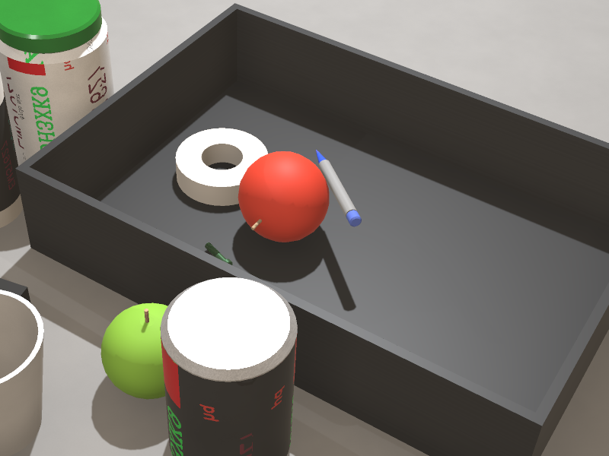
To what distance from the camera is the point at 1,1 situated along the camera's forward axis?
2.382ft

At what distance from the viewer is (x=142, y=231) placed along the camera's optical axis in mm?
654

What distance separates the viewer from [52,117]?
73.8 cm

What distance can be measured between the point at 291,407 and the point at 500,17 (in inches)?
21.60

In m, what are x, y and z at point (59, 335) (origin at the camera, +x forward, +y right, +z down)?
(0.685, -0.163, 0.072)

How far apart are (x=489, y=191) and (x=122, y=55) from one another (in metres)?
0.354

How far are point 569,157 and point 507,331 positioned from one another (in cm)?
14.7

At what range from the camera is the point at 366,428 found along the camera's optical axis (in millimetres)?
641

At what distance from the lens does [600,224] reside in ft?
2.555

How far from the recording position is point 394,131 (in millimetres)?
836

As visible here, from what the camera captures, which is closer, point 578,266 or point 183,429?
point 183,429

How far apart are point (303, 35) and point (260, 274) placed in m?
0.215

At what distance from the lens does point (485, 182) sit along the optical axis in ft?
2.670

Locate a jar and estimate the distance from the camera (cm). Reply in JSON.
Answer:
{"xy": [52, 67], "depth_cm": 70.9}

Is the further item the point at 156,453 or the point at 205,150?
the point at 205,150

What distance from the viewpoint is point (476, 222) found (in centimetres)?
78.0

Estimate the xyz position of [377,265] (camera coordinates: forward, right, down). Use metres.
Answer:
(0.741, 0.052, 0.027)

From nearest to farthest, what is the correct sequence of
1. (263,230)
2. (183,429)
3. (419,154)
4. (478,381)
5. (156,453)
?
(183,429), (156,453), (478,381), (263,230), (419,154)

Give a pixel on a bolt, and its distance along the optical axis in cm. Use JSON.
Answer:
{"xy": [217, 253], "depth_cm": 73.5}
